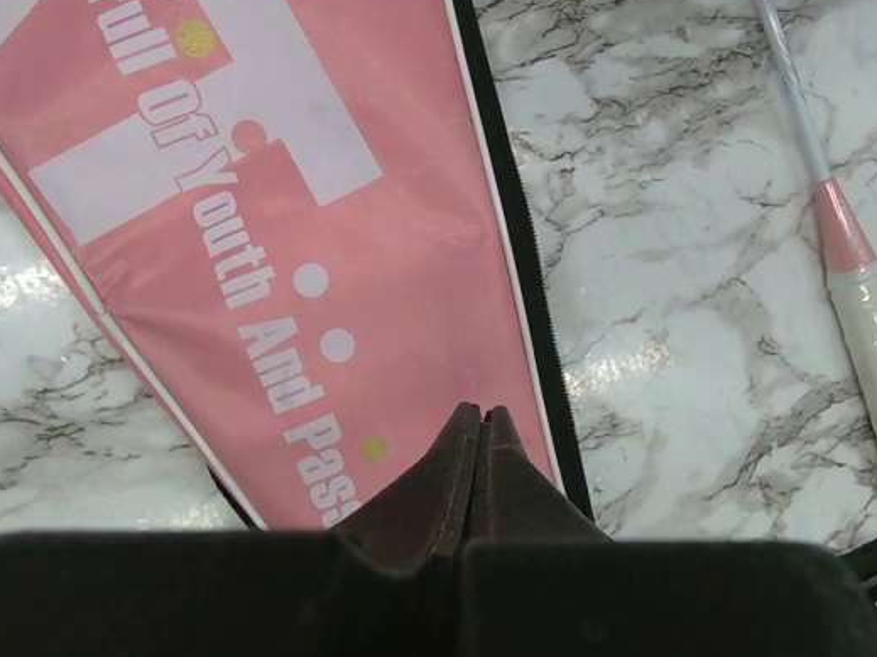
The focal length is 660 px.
To find the white racket handle in a copy of this photo rotated 180 degrees, should you look on the right or left?
left

Is the horizontal gap from the pink bag at <230, 120> to the left edge bigger than half the image width?
no

If the right half of the photo were blacked out, could you still see the white racket handle?
no

Nudging the pink bag at <230, 120> so it sits nearer the image's vertical centre line means moving it which way, left or right?
right

